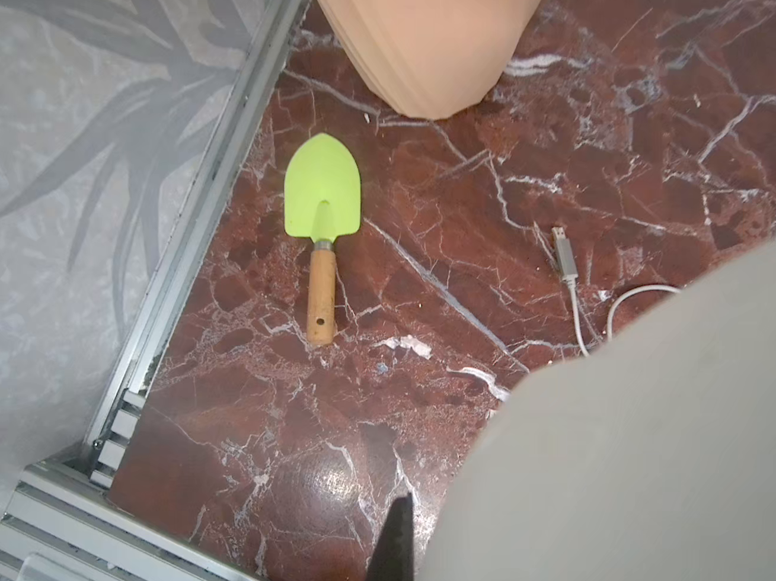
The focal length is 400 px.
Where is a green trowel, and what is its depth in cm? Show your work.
Pixel: (322, 177)
Edge pixels: (322, 134), (322, 344)
Span in pixels = 344 - 134 = 210 px
True span ≈ 19.2 cm
Depth = focal length × true span / span in pixels = 400 × 19.2 / 210 = 36.6 cm
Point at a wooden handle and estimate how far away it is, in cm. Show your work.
Pixel: (322, 269)
Edge pixels: (320, 345), (321, 249)
Span in pixels = √((321 - 320)² + (345 - 249)²) = 96 px
True span ≈ 8.3 cm
Depth = focal length × true span / span in pixels = 400 × 8.3 / 96 = 34.6 cm
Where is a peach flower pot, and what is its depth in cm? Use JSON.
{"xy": [428, 37], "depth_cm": 25.0}
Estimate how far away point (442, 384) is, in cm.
37.7
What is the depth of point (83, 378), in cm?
40.4
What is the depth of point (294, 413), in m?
0.38
